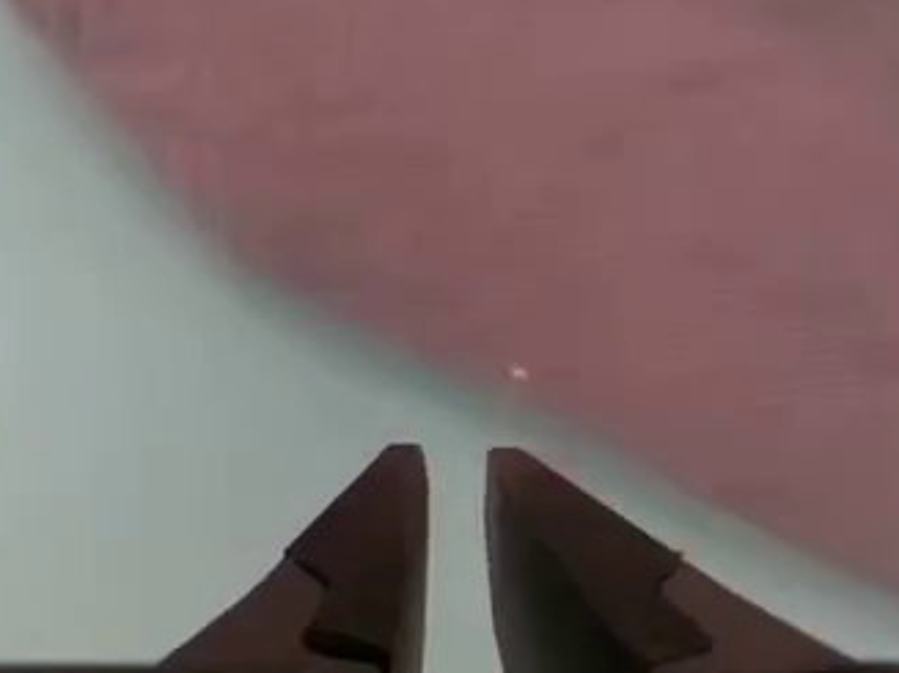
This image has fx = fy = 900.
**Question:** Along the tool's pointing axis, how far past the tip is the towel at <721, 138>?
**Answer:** About 9.5 centimeters

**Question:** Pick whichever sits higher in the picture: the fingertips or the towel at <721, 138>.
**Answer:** The towel at <721, 138>

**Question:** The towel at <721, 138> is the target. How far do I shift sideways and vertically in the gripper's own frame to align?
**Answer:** Right by 6.5 centimeters; up by 2.8 centimeters

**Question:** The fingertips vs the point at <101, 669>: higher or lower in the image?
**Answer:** Higher

